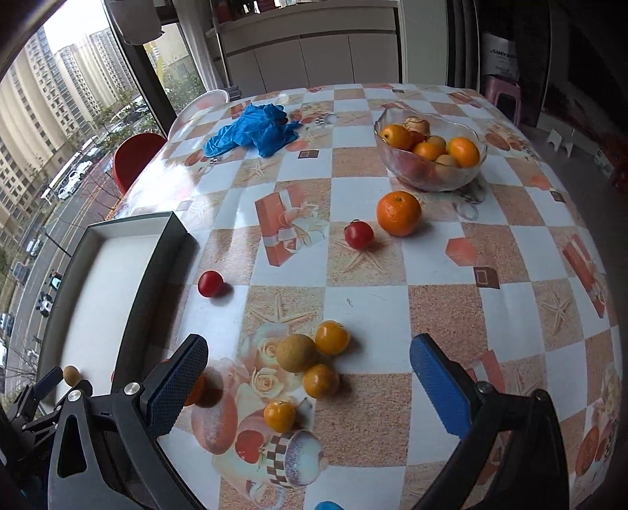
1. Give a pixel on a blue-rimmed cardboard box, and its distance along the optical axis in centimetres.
Not in the image
2. Depth of the counter near (392,306) from the viewer?
Around 16.6 centimetres
3. What's the depth of the point at (308,341) in this frame?
Around 14.5 centimetres
